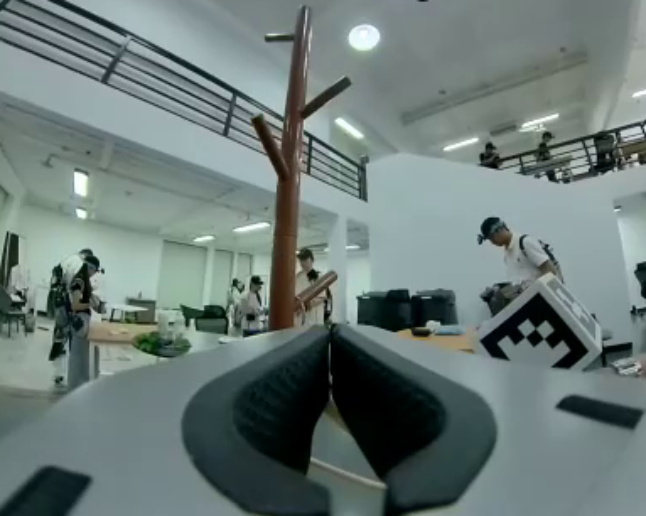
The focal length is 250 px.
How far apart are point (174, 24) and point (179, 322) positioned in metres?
3.733

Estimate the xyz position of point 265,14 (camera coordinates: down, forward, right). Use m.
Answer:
(-4.163, 3.117, -1.057)

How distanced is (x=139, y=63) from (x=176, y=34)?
0.776m

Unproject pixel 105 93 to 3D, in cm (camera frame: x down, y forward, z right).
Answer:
(-154.4, 177.9, -226.4)

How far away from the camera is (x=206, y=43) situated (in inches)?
104.33

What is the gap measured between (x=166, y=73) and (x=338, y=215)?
11.231ft

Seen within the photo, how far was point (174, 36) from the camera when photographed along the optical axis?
2.293 m

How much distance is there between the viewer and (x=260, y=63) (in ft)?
11.178

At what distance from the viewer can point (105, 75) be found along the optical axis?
1.761 meters

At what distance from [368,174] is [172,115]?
13.870 ft

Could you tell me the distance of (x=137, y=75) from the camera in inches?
81.22

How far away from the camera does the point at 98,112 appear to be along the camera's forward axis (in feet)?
5.810

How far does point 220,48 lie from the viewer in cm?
283.1

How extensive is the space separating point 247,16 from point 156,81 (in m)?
2.362

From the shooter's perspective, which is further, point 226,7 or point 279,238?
point 226,7

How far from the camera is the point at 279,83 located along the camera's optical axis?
371.0cm

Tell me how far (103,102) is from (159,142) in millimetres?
733

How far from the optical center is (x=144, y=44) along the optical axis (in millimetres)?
2010

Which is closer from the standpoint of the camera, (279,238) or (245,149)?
(279,238)

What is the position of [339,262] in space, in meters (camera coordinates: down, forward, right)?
(0.082, 4.681, 0.305)
